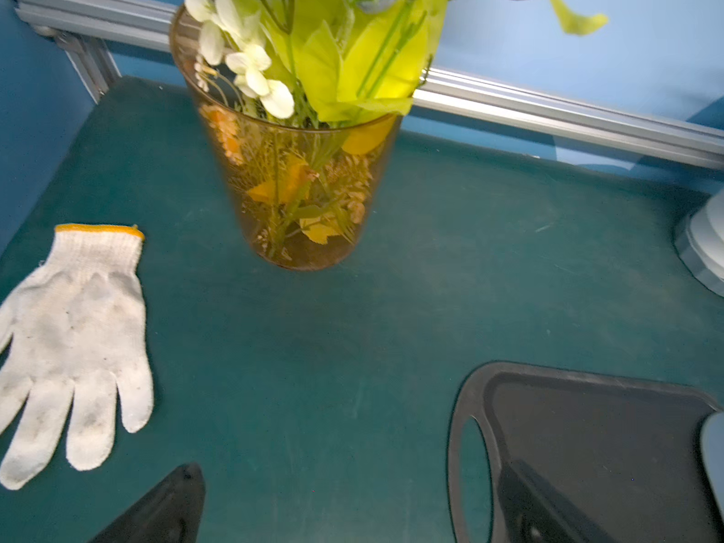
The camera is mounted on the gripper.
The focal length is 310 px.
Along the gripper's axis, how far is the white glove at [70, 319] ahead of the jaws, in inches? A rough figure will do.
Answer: About 6 inches, forward only.
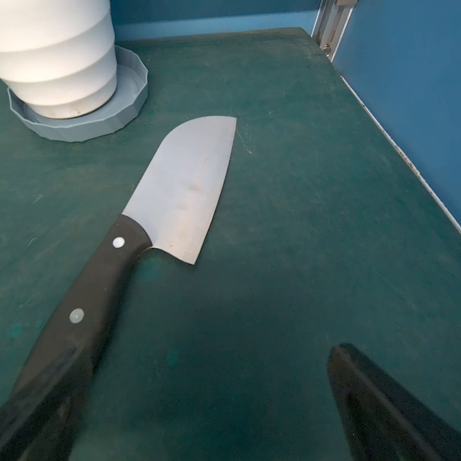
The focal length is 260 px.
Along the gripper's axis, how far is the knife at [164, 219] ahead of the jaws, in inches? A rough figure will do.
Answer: About 5 inches, forward only.
